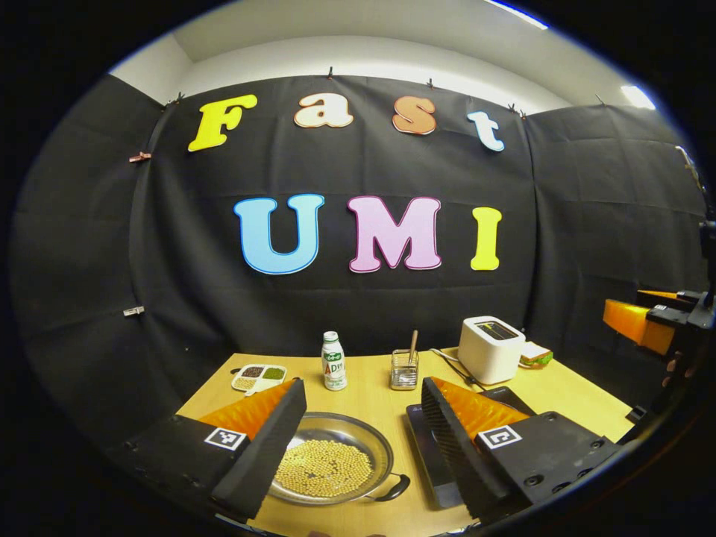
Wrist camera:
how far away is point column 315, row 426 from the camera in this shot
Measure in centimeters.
Its depth is about 41.9 centimeters.

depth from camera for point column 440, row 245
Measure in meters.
Point column 440, row 245 sits about 0.887 meters away.

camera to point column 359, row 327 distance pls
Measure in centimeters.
Close to 90.5 centimeters.

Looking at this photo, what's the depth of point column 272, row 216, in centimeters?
It's roughly 80.9 centimeters from the lens.

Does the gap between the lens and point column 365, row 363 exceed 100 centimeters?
Nope.

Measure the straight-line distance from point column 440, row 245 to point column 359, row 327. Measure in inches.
I'd say 19.1 inches.

